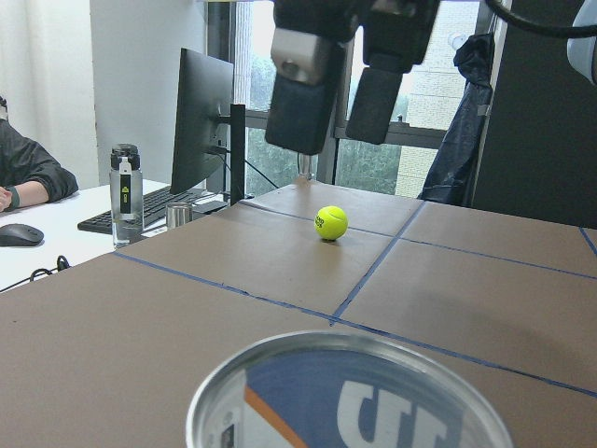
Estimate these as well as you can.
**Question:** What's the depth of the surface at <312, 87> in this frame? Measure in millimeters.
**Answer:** 238 mm

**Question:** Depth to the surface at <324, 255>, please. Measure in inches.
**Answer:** 31.4 in

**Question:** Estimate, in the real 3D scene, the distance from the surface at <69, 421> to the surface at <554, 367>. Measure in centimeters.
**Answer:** 51.5 cm

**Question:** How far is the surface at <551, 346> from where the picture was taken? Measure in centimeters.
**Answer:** 55.0 cm

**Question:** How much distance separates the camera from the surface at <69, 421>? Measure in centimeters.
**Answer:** 37.0 cm

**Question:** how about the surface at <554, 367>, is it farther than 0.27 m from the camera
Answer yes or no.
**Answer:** yes

